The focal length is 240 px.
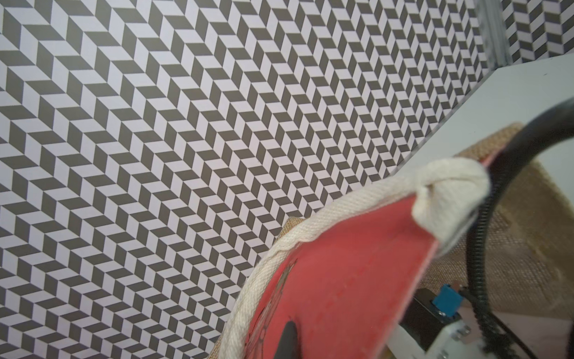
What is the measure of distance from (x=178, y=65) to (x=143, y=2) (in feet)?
0.265

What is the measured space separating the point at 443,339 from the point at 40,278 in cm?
52.6

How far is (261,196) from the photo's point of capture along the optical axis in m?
0.462

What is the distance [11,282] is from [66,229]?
0.105 m

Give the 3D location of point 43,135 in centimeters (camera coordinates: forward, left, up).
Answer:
(32.6, 33.5, 5.6)

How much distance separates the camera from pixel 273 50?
1.383 feet

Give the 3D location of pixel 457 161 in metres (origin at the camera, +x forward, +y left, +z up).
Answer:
(0.064, -0.046, 0.004)

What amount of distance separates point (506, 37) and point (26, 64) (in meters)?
0.917

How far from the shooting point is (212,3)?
375 millimetres

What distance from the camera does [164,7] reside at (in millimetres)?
353

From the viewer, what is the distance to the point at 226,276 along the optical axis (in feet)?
1.522

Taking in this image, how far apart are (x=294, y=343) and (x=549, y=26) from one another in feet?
2.595

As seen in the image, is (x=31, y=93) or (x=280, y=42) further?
(x=280, y=42)

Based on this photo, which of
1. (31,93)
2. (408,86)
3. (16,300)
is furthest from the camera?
(408,86)

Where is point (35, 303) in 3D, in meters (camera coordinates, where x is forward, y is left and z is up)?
(0.354, 0.397, -0.182)

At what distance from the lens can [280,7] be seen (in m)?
0.412

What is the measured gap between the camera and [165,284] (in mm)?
422

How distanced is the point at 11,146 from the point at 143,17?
24.1 cm

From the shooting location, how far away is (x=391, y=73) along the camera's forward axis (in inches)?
20.40

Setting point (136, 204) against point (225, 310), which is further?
point (225, 310)

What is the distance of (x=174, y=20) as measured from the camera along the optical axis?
36.0 cm

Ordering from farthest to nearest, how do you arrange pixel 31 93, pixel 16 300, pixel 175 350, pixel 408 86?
pixel 408 86
pixel 175 350
pixel 16 300
pixel 31 93

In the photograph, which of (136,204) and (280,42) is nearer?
(136,204)
